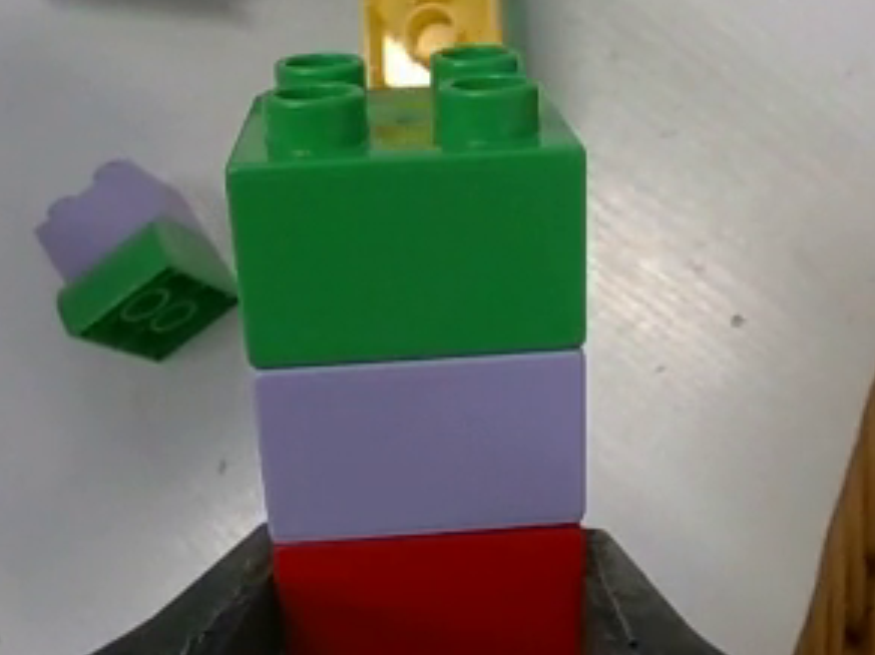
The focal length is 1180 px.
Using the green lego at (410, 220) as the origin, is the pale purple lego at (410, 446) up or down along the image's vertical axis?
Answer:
down
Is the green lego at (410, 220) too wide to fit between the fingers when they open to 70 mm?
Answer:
no
